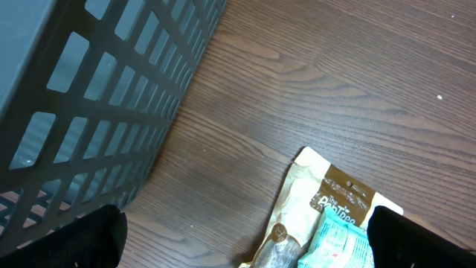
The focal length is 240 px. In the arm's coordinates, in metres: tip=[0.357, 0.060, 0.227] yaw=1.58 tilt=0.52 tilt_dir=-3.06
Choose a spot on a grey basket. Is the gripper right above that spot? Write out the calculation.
Grey basket: pixel (90, 62)
Spot straight below the gripper: (245, 170)
Offset right in the picture ≈ -0.070 m
Offset up in the picture ≈ 0.069 m
Picture right, in the arm's axes = (cos(yaw), sin(yaw)) = (cos(1.58), sin(1.58)) = (-0.009, 1.000)
Picture up, in the arm's axes = (-sin(yaw), cos(yaw)) = (-1.000, -0.009)
Move = offset right × picture right + offset up × picture up = -0.070 × (-0.009, 1.000) + 0.069 × (-1.000, -0.009) = (-0.068, -0.071) m
Goal = tip + move = (0.357, 0.060) + (-0.068, -0.071) = (0.289, -0.011) m
Distance to move = √((-0.068)² + (-0.071)²) = 0.098 m
Lined up (within 0.02 m)? 0.098 ≥ 0.02, so no
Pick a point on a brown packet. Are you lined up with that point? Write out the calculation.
Brown packet: pixel (320, 187)
Spot straight below the gripper: (245, 170)
Offset right in the picture ≈ 0.096 m
Offset up in the picture ≈ -0.021 m
Picture right, in the arm's axes = (cos(yaw), sin(yaw)) = (cos(1.58), sin(1.58)) = (-0.009, 1.000)
Picture up, in the arm's axes = (-sin(yaw), cos(yaw)) = (-1.000, -0.009)
Move = offset right × picture right + offset up × picture up = 0.096 × (-0.009, 1.000) + (-0.021) × (-1.000, -0.009) = (0.020, 0.096) m
Goal = tip + move = (0.357, 0.060) + (0.020, 0.096) = (0.377, 0.156) m
Distance to move = √(0.020² + 0.096²) = 0.098 m
Lined up (within 0.02 m)? 0.098 ≥ 0.02, so no
